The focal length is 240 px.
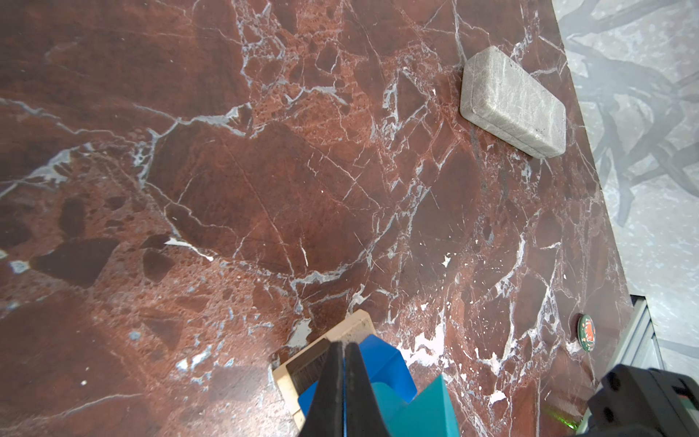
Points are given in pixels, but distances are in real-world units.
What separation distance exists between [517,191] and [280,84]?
1.004ft

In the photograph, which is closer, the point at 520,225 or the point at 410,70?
the point at 410,70

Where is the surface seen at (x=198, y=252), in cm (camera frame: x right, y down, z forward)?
(-9.3, 2.0, 15.3)

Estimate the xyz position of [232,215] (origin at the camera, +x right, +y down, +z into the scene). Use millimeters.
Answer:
(-77, -1, 163)

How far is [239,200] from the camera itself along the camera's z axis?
16.6cm

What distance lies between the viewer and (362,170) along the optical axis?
21.2cm

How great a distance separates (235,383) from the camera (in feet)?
0.51

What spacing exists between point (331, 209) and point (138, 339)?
0.14 meters

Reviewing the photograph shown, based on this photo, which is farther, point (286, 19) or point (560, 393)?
point (560, 393)

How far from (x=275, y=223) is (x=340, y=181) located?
2.43 inches

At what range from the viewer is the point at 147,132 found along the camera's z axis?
0.14 metres

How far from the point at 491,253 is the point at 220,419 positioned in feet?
0.94

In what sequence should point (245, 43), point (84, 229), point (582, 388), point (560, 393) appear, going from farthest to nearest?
point (582, 388)
point (560, 393)
point (245, 43)
point (84, 229)

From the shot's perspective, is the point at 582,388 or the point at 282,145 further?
the point at 582,388

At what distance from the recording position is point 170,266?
146mm

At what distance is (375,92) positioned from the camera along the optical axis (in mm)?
225

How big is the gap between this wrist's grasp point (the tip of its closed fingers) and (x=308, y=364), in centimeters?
6.9

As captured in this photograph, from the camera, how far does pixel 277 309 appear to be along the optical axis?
0.564 feet

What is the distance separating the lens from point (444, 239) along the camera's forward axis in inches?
9.89

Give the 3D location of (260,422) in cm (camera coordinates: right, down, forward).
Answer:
(-5.8, 12.6, 16.2)

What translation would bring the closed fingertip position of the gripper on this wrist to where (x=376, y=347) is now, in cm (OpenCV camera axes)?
(1.8, 2.6, 6.1)

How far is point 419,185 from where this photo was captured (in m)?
0.24

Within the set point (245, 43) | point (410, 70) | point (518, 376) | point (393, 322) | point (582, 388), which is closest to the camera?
point (245, 43)

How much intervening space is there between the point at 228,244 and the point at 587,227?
1.740 feet

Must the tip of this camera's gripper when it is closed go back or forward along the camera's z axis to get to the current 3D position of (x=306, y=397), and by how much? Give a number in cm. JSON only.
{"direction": "forward", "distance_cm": 4.9}

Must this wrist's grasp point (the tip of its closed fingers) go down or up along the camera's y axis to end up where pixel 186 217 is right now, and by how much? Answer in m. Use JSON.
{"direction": "up", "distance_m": 0.051}

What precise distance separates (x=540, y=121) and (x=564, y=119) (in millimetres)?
63
